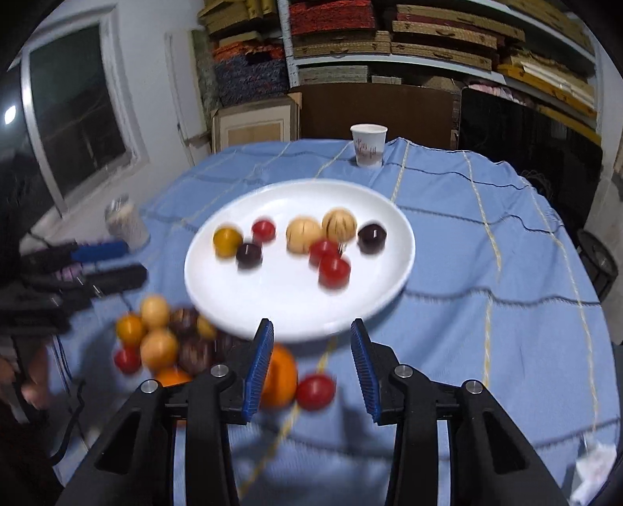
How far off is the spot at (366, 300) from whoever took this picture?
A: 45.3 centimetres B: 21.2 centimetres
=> B: 21.2 centimetres
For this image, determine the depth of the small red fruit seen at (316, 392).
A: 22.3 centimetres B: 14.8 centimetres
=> B: 14.8 centimetres
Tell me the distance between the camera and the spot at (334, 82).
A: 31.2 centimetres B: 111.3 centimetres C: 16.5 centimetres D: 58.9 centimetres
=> B: 111.3 centimetres
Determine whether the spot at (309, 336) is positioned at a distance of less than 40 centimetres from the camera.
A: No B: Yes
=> B: Yes
